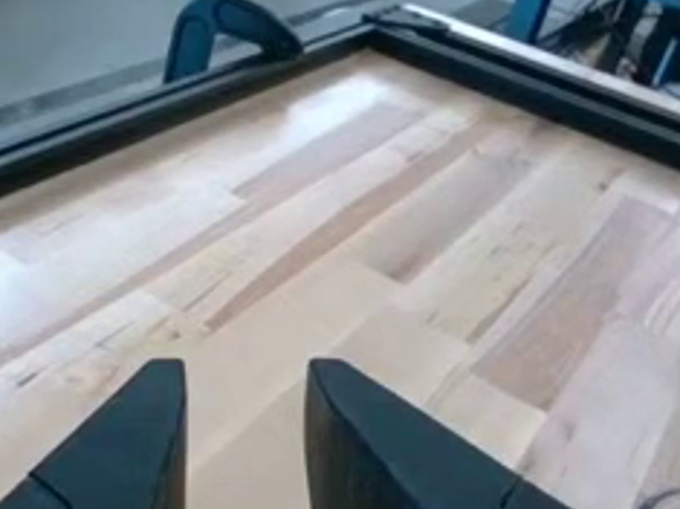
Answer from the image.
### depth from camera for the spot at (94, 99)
265.4 cm

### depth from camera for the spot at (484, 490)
7.7 cm

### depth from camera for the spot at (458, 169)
64.5 cm

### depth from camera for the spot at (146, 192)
50.4 cm

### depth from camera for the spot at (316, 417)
9.9 cm

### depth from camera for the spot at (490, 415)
42.2 cm

